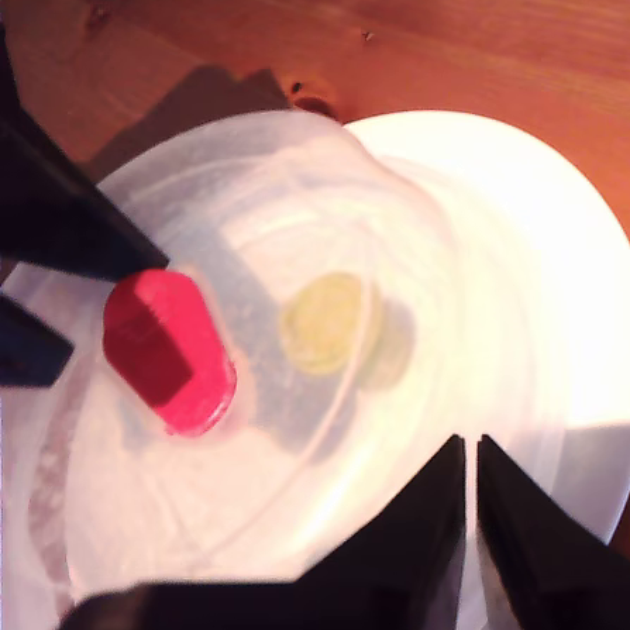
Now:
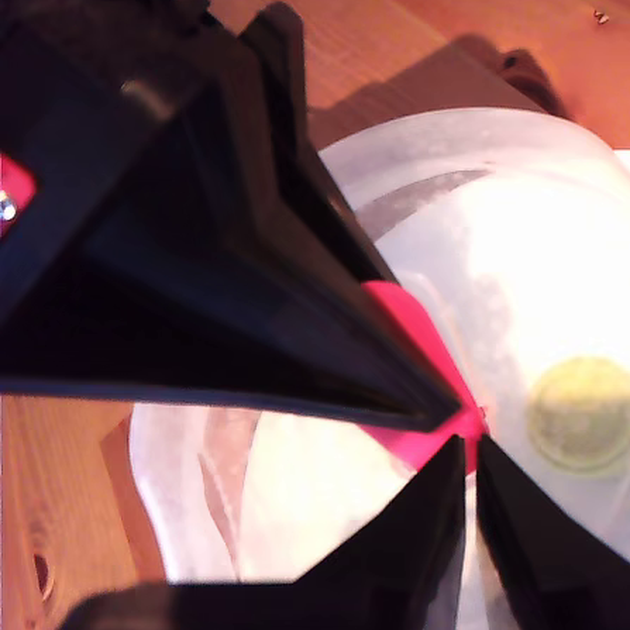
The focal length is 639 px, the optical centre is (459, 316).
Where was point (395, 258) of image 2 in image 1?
[193, 270]
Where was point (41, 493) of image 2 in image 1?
out of view
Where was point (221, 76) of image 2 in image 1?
moved
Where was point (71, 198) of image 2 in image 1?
moved
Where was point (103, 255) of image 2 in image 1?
out of view
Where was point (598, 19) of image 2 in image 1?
[365, 37]
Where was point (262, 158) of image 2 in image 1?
moved
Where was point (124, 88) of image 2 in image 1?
moved
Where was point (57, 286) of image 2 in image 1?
out of view
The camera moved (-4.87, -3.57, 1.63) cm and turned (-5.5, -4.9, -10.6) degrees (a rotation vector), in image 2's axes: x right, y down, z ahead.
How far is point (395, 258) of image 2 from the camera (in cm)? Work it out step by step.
Same point in image 1: (193, 270)
Lens distortion: small
Without the rotation = (193, 270) rotated by (5.5, 4.9, 10.6) degrees = (270, 168)
Disparity in x = 270 − 395 = -125 px
Pixels from centre = 270 − 459 = -189 px
Depth = (focal length × move right − pixels from centre × move ahead) ÷ disparity = (639 × (-4.87) − (-189) × 1.63) ÷ (-125) = (-3111.93 − (-308.07)) ÷ (-125) = -2803.86 ÷ (-125) = 22.4 cm
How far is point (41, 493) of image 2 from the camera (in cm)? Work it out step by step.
Same point in image 1: out of view, so can't triangulate
Estimated depth ≈ 28.0 cm
